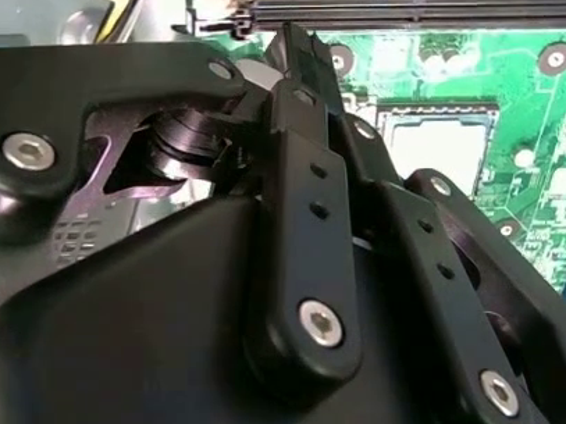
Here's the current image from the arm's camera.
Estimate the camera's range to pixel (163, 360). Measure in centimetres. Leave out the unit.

6.3

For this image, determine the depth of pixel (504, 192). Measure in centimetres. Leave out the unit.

22.4

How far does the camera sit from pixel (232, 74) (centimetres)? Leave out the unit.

12.1

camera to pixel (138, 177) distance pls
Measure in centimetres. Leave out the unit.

11.4

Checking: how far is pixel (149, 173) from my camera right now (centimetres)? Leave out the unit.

11.5

